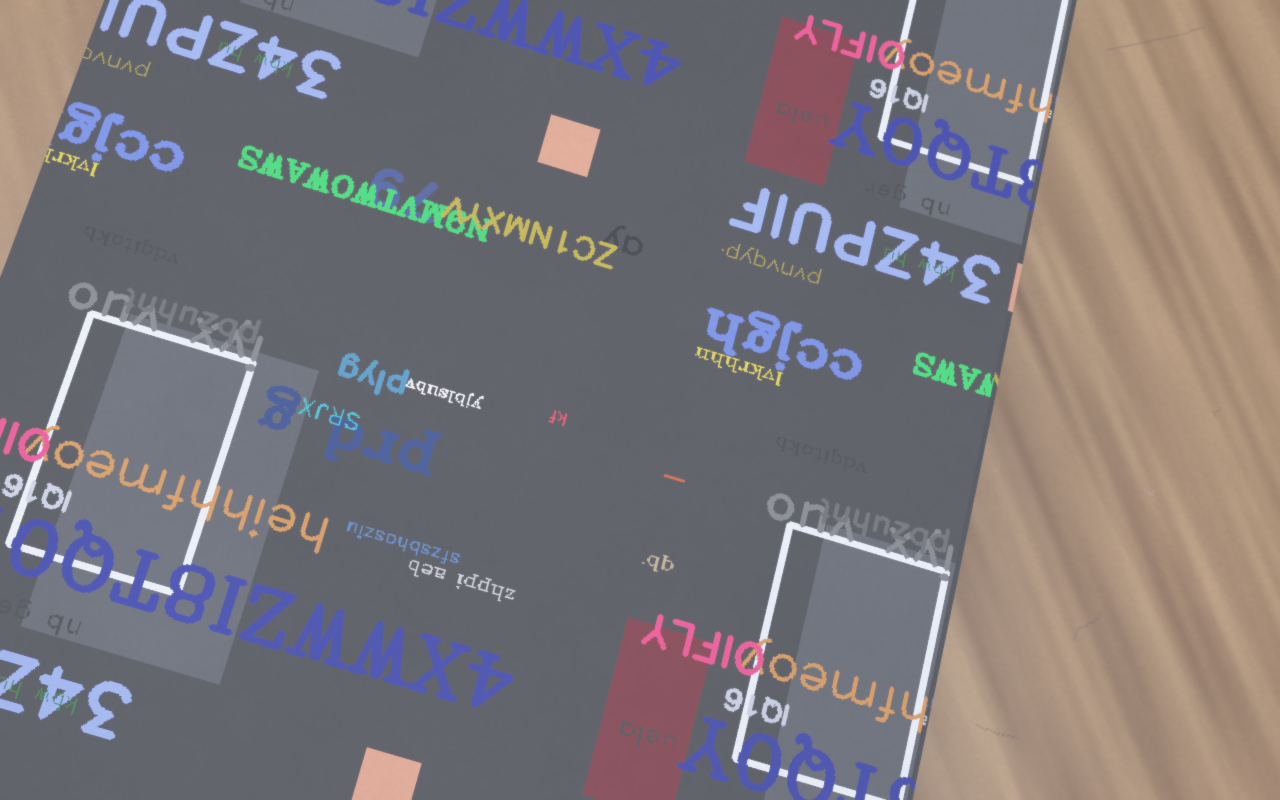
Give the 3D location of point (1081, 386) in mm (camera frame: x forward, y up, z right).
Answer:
(512, 2, 71)

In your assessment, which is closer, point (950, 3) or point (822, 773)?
point (822, 773)

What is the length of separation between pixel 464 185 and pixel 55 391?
0.070 m

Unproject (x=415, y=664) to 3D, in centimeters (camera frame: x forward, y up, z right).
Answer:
(44.4, -3.7, -3.1)

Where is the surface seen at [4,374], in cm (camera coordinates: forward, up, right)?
(45.0, 0.4, -9.0)

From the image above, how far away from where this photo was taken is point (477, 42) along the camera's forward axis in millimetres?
488

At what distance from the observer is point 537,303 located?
18.54 inches

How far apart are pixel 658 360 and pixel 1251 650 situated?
0.353ft

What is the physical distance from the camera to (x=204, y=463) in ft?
1.477

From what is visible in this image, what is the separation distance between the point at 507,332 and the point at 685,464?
0.033 metres

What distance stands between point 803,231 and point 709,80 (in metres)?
0.029

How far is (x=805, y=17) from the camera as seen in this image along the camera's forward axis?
0.501m

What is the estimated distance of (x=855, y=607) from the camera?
461 millimetres

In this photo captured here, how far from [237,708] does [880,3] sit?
0.157 meters

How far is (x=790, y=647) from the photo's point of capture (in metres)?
0.456

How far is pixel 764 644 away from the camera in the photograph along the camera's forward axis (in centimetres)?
45.6

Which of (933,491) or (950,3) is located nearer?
(933,491)

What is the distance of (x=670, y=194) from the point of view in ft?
1.585

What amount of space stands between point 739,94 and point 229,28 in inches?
3.12

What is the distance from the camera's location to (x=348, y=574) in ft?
1.468

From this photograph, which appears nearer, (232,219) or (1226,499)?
(232,219)
